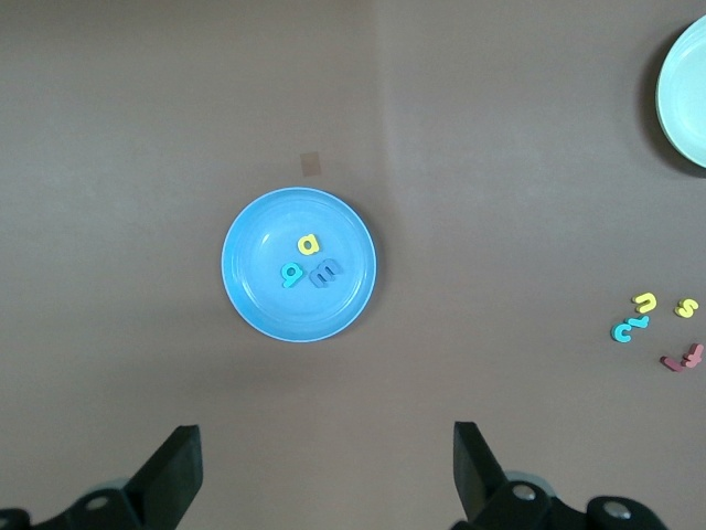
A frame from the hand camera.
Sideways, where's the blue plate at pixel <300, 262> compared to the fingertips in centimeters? 6.4 to the left
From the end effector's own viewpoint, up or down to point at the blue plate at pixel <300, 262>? up
